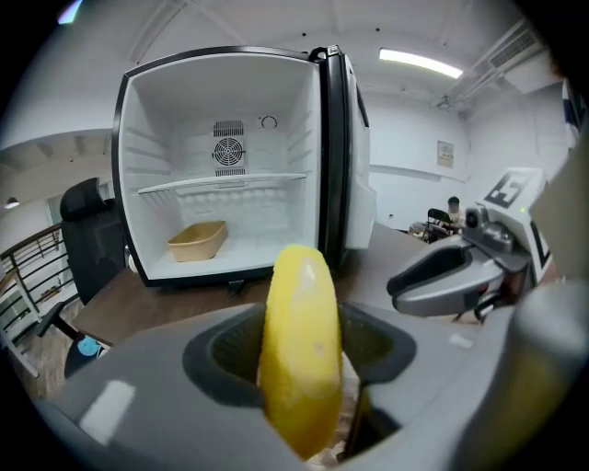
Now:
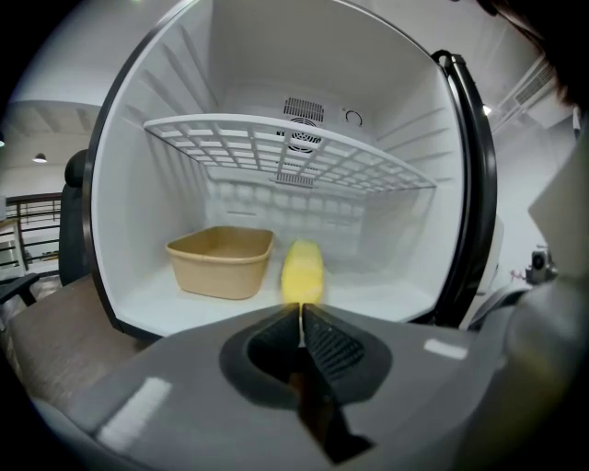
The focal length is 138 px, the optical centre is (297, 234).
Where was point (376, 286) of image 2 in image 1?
[280, 244]
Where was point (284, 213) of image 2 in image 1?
[229, 207]
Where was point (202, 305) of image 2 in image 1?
[186, 263]
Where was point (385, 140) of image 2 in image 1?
[291, 137]
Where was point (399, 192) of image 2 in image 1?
[295, 180]
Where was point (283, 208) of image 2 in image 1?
[227, 203]
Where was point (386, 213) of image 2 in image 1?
[293, 195]
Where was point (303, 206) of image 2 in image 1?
[239, 199]
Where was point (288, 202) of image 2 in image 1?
[229, 199]
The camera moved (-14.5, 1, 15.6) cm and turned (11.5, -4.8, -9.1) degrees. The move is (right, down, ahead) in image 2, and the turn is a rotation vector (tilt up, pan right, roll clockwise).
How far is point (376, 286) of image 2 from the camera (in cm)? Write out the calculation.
Same point in image 1: (280, 244)
Lens distortion: too large to triangulate
Depth by eye ≈ 19.1 cm
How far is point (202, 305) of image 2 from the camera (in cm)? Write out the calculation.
Same point in image 1: (186, 263)
Lens distortion: too large to triangulate
Depth by eye ≈ 11.1 cm
